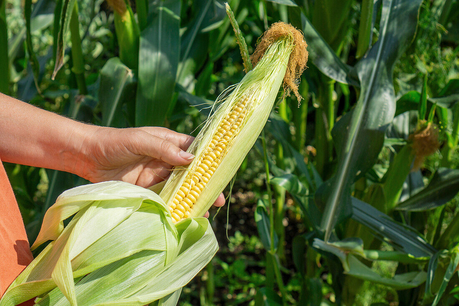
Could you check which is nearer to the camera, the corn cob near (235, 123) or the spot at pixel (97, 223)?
It's the spot at pixel (97, 223).

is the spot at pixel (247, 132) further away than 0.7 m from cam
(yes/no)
no

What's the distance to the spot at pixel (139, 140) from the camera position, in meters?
Roughly 0.408 m from the viewpoint.

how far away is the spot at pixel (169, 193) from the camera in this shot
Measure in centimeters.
It's about 40.0 cm away.

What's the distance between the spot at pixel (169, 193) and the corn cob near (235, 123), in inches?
About 4.0 in.

